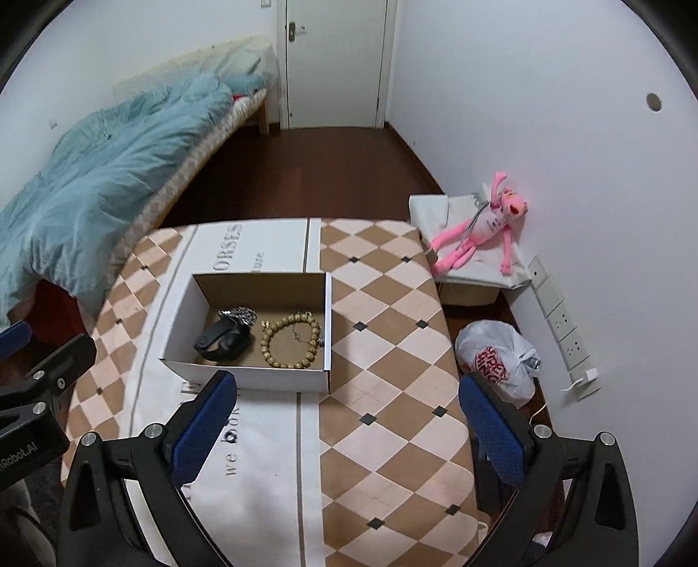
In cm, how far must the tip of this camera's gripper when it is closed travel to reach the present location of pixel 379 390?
18.4

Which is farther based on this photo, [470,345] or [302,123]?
[302,123]

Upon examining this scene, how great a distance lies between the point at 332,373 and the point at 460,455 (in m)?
0.180

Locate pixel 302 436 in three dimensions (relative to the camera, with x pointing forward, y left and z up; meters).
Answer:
(0.259, 0.048, -0.149)

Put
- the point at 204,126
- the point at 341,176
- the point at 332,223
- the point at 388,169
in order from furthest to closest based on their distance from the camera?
the point at 388,169
the point at 341,176
the point at 204,126
the point at 332,223

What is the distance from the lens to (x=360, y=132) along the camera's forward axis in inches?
80.51

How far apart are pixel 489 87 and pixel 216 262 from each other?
108.4 cm

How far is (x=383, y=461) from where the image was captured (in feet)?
0.801

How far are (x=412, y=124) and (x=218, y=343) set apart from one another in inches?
72.89

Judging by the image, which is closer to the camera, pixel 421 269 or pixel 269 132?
pixel 421 269

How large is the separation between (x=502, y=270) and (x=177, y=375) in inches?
34.60

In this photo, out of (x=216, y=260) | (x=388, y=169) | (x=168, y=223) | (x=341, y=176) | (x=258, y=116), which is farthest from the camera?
(x=258, y=116)

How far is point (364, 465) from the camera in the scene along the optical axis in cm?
24.2

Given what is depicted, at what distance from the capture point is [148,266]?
0.397m

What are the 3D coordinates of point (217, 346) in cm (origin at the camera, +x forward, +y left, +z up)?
(29.7, 15.6, -6.0)

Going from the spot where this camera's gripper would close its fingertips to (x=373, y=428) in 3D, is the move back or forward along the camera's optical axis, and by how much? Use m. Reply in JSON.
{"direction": "forward", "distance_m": 0.138}

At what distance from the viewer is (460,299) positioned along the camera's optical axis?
0.819 meters

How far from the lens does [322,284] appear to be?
0.320 meters

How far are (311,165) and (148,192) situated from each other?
1.240 metres

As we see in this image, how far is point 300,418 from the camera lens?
0.272 metres

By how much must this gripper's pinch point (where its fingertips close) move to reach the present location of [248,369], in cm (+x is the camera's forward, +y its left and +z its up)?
(10.2, 9.2, -3.0)

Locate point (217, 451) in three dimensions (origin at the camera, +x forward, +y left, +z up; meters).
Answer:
(0.237, 0.143, -0.170)

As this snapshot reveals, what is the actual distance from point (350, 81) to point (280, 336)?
7.673 ft

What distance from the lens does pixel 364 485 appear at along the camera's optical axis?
0.228m

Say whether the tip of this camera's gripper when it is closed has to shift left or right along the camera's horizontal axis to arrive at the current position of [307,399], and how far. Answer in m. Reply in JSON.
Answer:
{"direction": "left", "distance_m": 0.046}

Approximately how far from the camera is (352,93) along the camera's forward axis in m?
1.833

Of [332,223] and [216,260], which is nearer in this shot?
[216,260]
